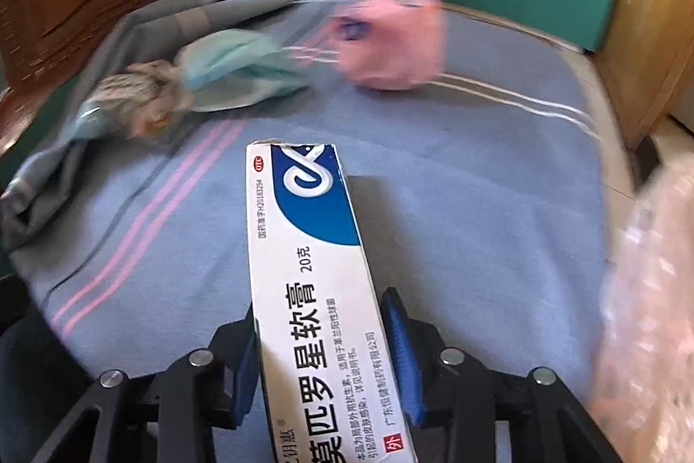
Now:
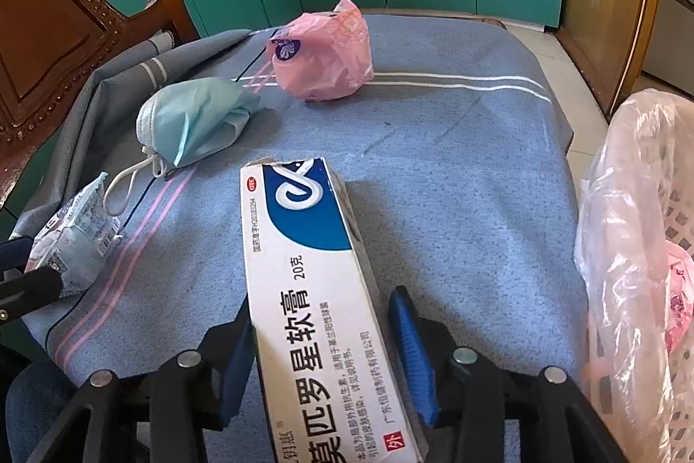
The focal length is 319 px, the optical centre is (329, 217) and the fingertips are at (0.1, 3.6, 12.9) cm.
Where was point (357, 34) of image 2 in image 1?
[430, 31]
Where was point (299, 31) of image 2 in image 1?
[373, 15]
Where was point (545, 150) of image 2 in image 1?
[593, 192]
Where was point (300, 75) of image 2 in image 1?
[363, 60]
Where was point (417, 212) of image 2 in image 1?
[467, 230]
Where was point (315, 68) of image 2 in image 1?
[381, 55]
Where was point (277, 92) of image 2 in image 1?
[327, 70]
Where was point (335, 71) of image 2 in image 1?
[400, 63]
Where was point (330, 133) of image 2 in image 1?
[385, 127]
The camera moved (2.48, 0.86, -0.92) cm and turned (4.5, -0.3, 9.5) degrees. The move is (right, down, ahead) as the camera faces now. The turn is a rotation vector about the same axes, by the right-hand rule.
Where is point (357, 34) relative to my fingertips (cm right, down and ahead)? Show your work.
Match in image 1: (430, 31)
Lens distortion: too large to triangulate
Estimated depth ≈ 16.6 cm
Right of the camera ≈ 1.7 cm
Down from the camera ≈ -10.8 cm
Offset = (right, down, depth) − fingertips = (1.7, -10.8, 16.6) − (0.1, 3.6, 12.9) = (1.6, -14.4, 3.7) cm
Is that point where the fingertips would close? no
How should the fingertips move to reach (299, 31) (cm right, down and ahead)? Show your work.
Match in image 1: (373, 15)
Lens distortion: too large to triangulate
Estimated depth ≈ 16.9 cm
Right of the camera ≈ -1.8 cm
Down from the camera ≈ -11.2 cm
Offset = (right, down, depth) − fingertips = (-1.8, -11.2, 16.9) − (0.1, 3.6, 12.9) = (-1.9, -14.8, 4.0) cm
Is that point where the fingertips would close? no
